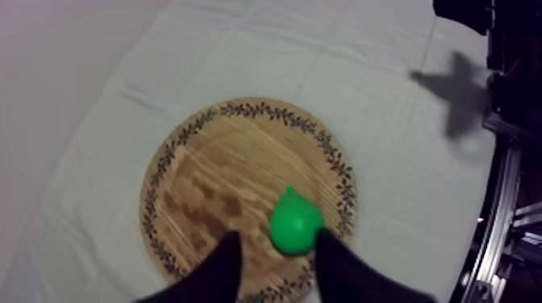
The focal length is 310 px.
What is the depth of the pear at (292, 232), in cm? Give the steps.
Actual size: about 8.2 cm
Opposite edges: (284, 254), (307, 198)
Size in pixels = sqrt((307 - 284)^2 + (254 - 198)^2) = 61 px
Depth = focal length * actual size / size in pixels = 310 * 8.2 / 61 = 41.7 cm
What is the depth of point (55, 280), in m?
0.48
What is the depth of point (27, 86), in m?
0.40
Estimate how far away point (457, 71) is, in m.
0.44
